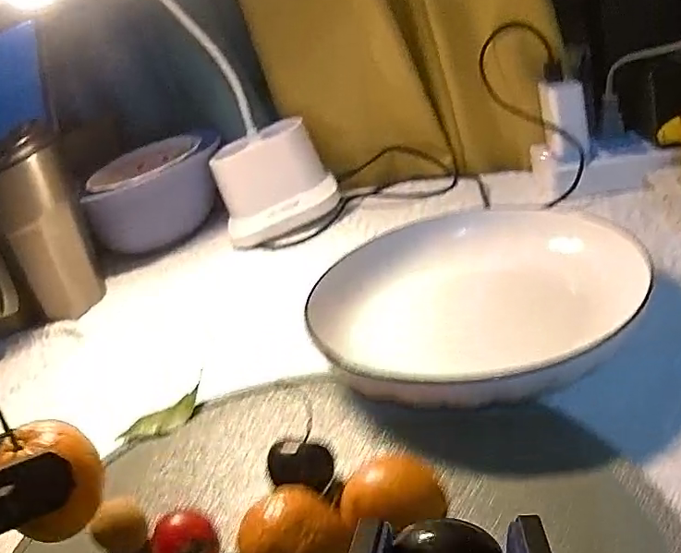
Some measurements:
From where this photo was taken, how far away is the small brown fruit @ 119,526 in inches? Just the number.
8.3

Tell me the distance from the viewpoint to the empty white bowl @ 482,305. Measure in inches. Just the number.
11.9

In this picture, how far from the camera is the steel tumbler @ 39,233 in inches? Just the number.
16.7

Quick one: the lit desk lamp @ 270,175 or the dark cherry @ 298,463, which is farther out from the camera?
lit desk lamp

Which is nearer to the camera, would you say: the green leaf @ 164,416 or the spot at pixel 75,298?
green leaf @ 164,416

